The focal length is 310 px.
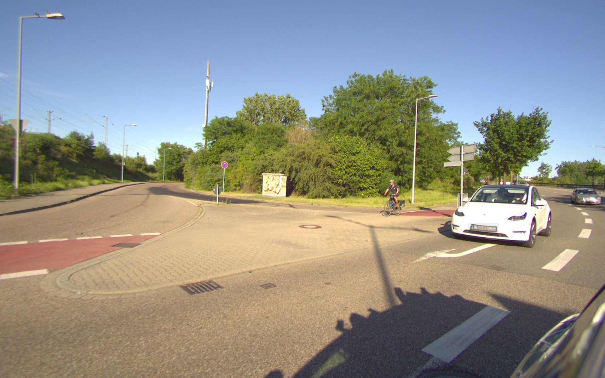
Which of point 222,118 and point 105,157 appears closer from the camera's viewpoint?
point 222,118

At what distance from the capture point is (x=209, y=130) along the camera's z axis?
45.8m

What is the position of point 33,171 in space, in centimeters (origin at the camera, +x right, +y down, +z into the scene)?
(-2219, -115, 2616)

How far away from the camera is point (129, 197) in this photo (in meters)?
19.0

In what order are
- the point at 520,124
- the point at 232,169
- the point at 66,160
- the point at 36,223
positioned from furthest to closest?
the point at 66,160, the point at 232,169, the point at 520,124, the point at 36,223

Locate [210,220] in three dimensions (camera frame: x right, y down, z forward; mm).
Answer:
(-3214, 1217, 11470)

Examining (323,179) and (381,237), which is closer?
(381,237)

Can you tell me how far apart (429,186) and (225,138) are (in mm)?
28912

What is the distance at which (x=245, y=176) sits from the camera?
33.6 meters

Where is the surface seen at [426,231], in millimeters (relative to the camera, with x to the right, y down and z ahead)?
(4140, 1442, 10100)

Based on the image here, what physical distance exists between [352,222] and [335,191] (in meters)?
15.2

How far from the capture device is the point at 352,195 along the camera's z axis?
1086 inches

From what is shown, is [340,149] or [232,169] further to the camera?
[232,169]

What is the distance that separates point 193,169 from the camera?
38.8m

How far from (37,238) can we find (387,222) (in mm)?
10645

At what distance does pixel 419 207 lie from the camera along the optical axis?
23.0m

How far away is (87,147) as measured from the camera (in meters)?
50.4

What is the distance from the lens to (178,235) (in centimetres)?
826

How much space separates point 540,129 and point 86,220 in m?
29.9

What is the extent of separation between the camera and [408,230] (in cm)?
1033

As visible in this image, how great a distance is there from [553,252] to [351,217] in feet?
24.0

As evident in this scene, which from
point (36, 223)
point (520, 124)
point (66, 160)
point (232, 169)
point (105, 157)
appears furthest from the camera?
point (105, 157)

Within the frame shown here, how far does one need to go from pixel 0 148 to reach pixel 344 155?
95.9 ft
